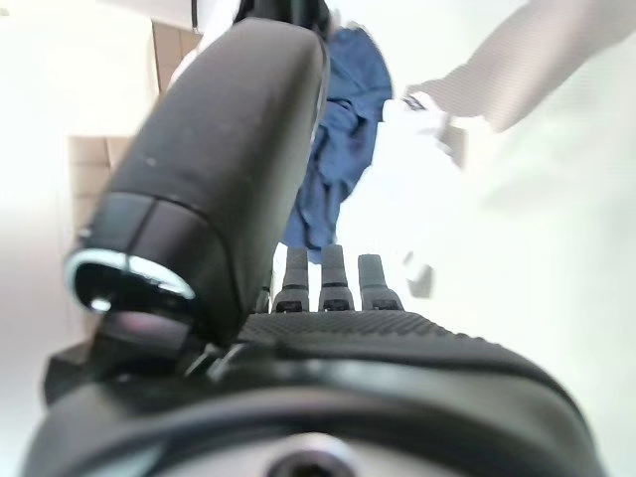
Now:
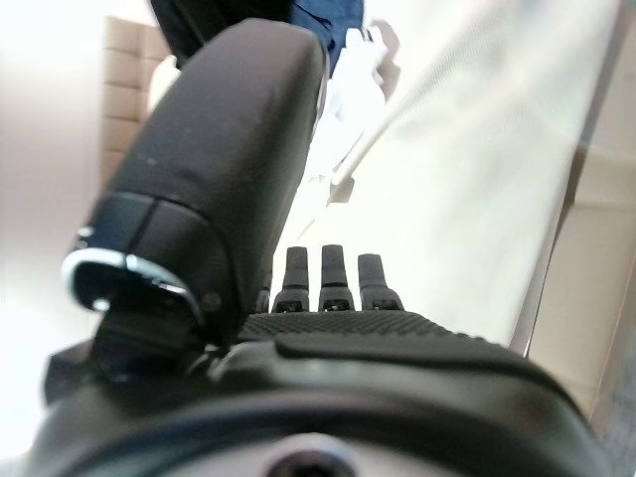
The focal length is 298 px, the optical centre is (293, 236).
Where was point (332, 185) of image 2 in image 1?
hidden
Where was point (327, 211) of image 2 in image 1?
hidden
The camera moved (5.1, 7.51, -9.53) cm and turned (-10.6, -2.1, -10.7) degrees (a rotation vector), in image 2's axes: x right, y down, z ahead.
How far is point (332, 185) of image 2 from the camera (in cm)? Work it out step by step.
Same point in image 1: hidden, so can't triangulate
Estimated depth ≈ 45.9 cm
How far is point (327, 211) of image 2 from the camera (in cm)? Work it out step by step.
Same point in image 1: hidden, so can't triangulate
Estimated depth ≈ 47.3 cm
